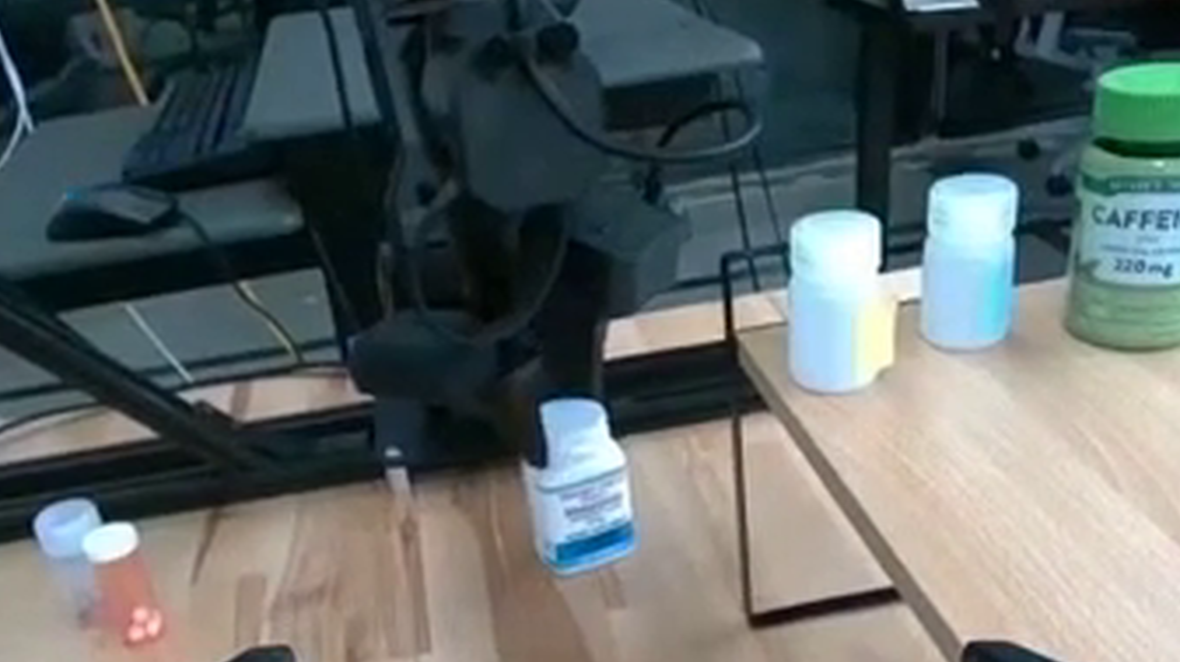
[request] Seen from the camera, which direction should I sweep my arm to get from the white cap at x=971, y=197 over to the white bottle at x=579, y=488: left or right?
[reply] left
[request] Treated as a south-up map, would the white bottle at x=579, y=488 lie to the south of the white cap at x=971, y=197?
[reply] no
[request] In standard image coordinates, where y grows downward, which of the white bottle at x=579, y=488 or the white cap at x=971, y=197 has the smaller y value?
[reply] the white cap
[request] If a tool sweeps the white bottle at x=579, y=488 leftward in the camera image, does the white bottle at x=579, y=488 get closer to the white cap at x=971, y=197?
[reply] no
